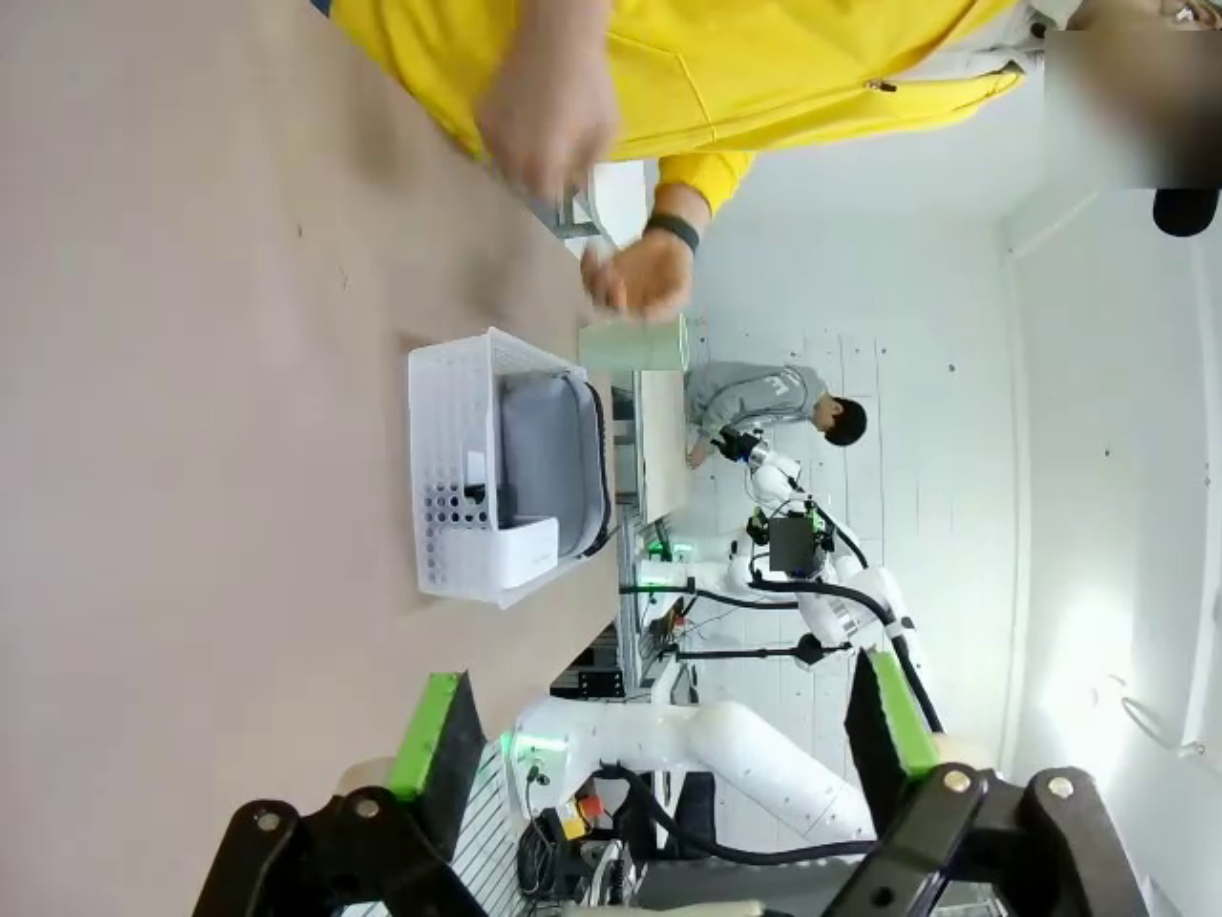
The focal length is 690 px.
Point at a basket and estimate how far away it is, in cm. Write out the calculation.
Position in the image: (447, 447)
Edges: (496, 329), (496, 602)
Span in pixels = 602 - 329 = 273 px
Physical span ≈ 21.2 cm
Depth = focal length * physical span / span in pixels = 690 * 21.2 / 273 = 53.6 cm
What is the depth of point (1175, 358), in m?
2.019
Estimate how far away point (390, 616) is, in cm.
49.1
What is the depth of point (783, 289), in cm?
401.1
